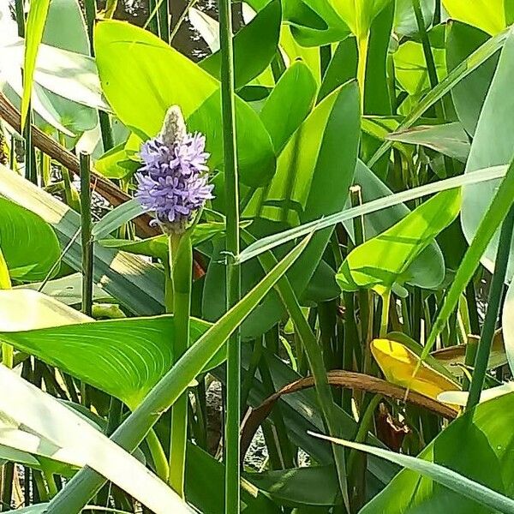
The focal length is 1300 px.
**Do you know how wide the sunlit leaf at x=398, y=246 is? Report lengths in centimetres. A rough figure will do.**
5 centimetres.

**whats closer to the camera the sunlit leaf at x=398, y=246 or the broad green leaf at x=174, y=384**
The broad green leaf.

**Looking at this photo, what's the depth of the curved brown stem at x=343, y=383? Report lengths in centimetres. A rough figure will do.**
99 centimetres.

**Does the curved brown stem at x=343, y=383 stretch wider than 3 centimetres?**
No.

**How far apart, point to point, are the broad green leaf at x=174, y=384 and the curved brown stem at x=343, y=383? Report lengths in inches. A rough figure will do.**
14 inches.

